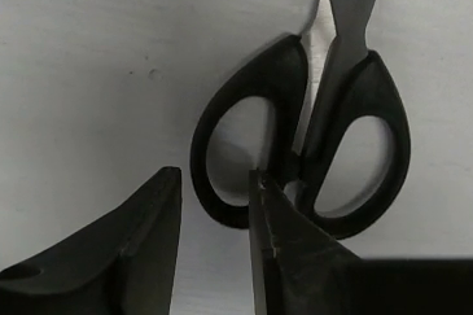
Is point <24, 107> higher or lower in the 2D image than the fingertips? higher
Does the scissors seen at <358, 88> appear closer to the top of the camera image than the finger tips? yes
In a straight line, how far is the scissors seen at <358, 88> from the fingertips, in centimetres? 4.9 centimetres
